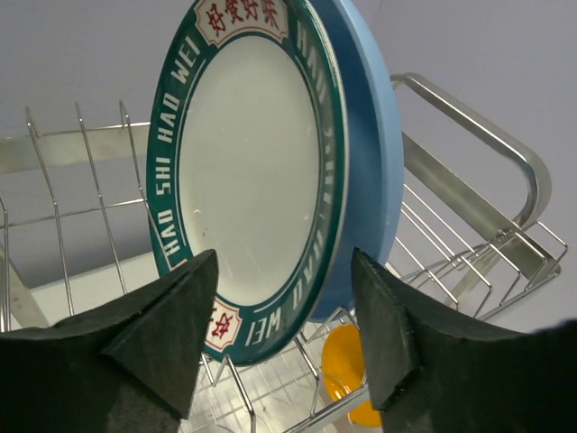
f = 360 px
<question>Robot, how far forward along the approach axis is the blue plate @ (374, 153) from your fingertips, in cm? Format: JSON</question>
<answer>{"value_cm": 2.0}</answer>
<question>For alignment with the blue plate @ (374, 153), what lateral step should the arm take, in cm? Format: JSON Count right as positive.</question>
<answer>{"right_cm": 3.4}</answer>
